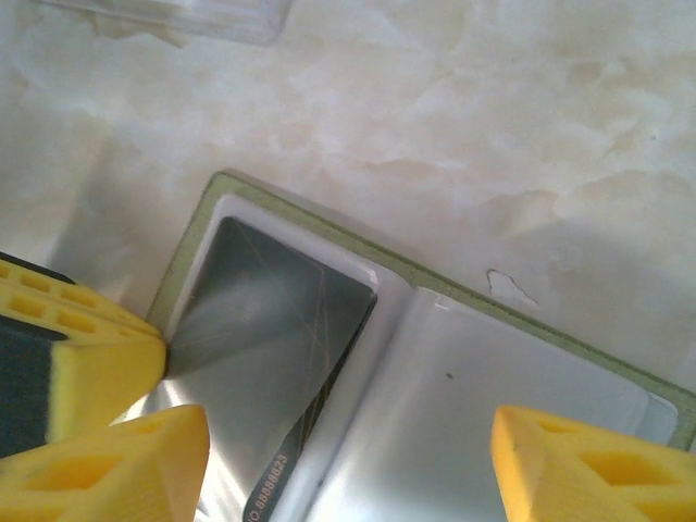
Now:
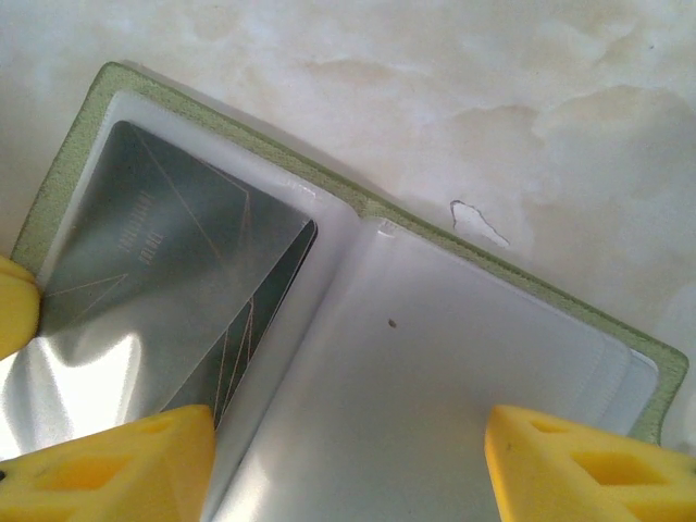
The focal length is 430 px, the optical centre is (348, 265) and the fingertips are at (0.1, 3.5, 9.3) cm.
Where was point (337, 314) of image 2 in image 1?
[399, 366]
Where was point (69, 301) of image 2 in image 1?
[187, 353]
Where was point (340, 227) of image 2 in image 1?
[396, 296]
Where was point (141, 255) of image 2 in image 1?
[243, 317]
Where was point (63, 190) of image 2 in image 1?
[184, 269]
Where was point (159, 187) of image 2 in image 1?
[255, 267]
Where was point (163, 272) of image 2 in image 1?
[259, 332]
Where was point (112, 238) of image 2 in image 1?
[220, 305]
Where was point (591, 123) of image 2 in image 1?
[604, 202]
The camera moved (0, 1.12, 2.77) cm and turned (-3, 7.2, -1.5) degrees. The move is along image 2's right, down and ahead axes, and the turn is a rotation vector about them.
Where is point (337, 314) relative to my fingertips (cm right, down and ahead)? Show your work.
Match in image 1: (399, 366)
Lens distortion: small
Corrected for the turn = (399, 366) rotated by (3, -7.2, 1.5) degrees = (342, 342)
Shift in y = 342 − 314 = 28 px
Pixels from centre = 342 − 265 = 77 px
Depth = (focal length × move down − pixels from centre × move ahead) / shift = (430 × 1.12 − 77 × 2.77) / 28 = (481.6 − 213.29) / 28 = 268.31 / 28 = 9.6 cm
Right of the camera = (x − centre x) × depth / focal length = (337 − 348) × 9.6 / 430 = -0.2 cm
Down from the camera = (y − centre y) × depth / focal length = (314 − 265) × 9.6 / 430 = 1.1 cm
Offset = (right, down, depth) − fingertips = (-0.2, 1.1, 9.6) − (0.1, 3.5, 9.3) = (-0.3, -2.4, 0.3) cm
Between the fingers? no
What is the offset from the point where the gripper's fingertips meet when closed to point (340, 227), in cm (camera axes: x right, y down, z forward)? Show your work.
Match in image 1: (396, 296)
Lens distortion: small
Corrected for the turn = (396, 296) rotated by (3, -7.2, 1.5) degrees = (341, 274)
Shift in y = 274 − 227 = 47 px
Pixels from centre = 274 − 265 = 9 px
Depth = (focal length × move down − pixels from centre × move ahead) / shift = (430 × 1.12 − 9 × 2.77) / 47 = (481.6 − 24.93) / 47 = 456.67 / 47 = 9.7 cm
Right of the camera = (x − centre x) × depth / focal length = (340 − 348) × 9.7 / 430 = -0.2 cm
Down from the camera = (y − centre y) × depth / focal length = (227 − 265) × 9.7 / 430 = -0.9 cm
Offset = (right, down, depth) − fingertips = (-0.2, -0.9, 9.7) − (0.1, 3.5, 9.3) = (-0.3, -4.4, 0.4) cm
Between the fingers? no
